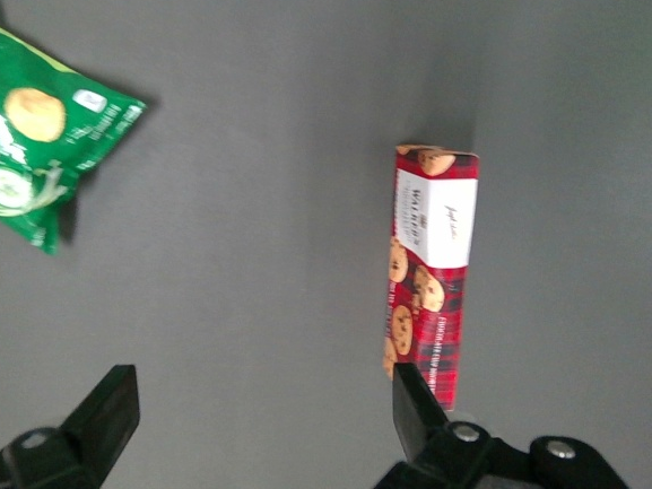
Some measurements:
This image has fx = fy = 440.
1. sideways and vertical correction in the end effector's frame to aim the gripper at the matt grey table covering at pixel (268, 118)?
left by 1.0 cm, then up by 10.8 cm
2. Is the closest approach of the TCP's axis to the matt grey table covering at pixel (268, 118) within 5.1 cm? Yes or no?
no
